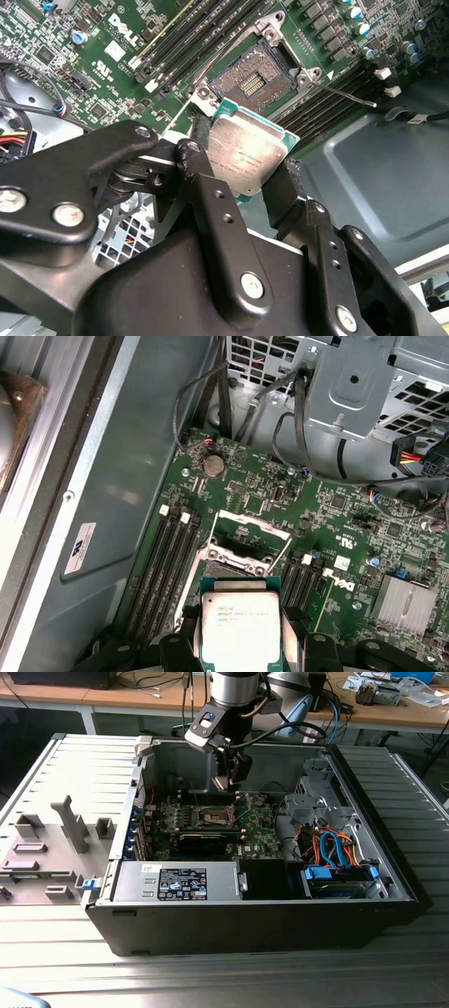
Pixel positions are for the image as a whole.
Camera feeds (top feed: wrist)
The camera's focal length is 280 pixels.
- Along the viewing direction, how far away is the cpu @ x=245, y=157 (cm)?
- 14.6 centimetres
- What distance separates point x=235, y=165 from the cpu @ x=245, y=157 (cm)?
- 0.7 centimetres
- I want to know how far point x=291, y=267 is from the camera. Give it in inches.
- 3.3 inches
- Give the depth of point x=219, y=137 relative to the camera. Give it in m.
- 0.143 metres
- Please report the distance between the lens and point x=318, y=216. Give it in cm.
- 11.1 centimetres
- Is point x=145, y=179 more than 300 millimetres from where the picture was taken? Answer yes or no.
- No
